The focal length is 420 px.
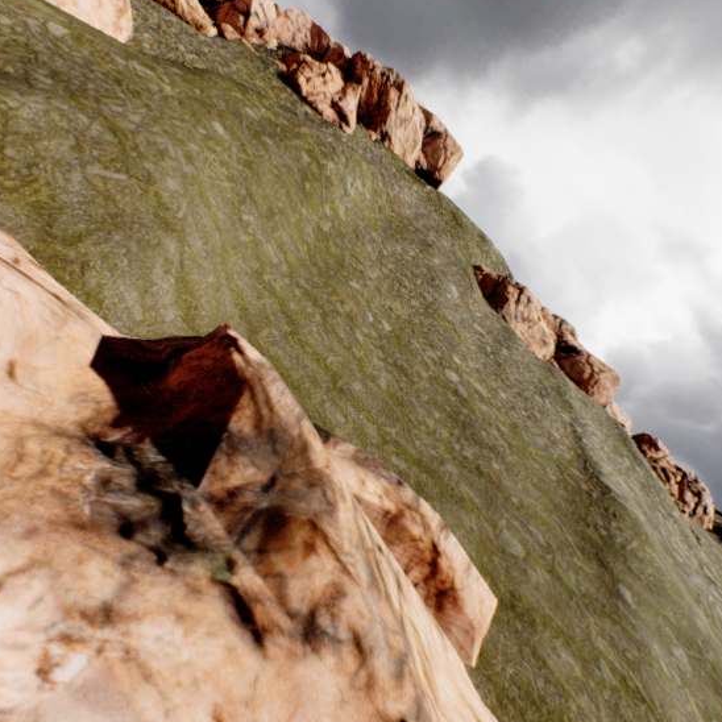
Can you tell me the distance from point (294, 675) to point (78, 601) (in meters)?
2.62

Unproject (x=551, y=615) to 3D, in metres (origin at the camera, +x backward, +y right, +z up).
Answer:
(-14.59, 6.51, -8.65)

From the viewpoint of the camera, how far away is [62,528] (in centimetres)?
513

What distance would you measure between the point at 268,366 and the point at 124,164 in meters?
9.01

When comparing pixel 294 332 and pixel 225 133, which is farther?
pixel 225 133

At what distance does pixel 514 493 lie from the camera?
20.6 meters

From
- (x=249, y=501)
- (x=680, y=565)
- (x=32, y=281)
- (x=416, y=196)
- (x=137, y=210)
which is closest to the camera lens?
(x=249, y=501)

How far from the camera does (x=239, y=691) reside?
4842mm

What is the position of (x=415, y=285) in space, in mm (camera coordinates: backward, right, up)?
(-37002, 4907, 6802)

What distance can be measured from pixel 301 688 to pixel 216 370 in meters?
5.85

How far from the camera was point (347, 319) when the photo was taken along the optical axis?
23.9m

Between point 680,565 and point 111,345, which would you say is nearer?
point 111,345

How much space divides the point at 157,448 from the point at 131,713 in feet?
14.6

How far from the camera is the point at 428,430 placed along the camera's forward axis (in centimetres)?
2098

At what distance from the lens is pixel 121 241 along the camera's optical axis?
11.7m

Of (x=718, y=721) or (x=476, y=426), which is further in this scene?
(x=476, y=426)

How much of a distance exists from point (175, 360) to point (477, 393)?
23032 mm

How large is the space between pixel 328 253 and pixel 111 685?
26.0 meters

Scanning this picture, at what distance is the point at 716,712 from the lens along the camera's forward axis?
1621cm

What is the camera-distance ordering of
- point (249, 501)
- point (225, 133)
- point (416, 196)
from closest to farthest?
point (249, 501)
point (225, 133)
point (416, 196)

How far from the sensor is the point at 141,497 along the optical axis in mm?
6368

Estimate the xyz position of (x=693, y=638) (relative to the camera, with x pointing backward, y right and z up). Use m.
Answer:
(-19.31, 15.15, -12.55)

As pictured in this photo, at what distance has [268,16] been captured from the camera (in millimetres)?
63611
